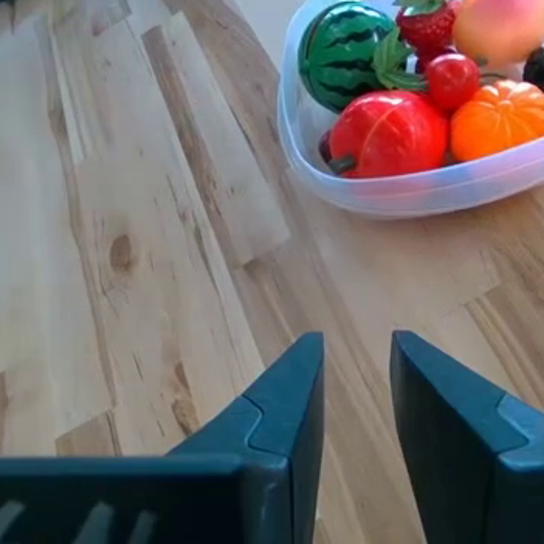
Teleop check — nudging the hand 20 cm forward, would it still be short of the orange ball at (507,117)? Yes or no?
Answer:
No.
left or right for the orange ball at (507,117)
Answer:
Right.
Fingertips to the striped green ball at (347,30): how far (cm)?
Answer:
About 23.6 cm.
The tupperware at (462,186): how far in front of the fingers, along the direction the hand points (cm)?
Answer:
About 15.3 cm.
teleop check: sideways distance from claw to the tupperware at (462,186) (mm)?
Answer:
64 mm to the right.
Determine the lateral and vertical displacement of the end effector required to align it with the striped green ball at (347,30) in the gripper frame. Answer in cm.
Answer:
0.9 cm to the right, 8.3 cm up.
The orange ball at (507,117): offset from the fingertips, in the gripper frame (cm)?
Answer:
8.8 cm to the right, 3.8 cm up, 17.0 cm forward.
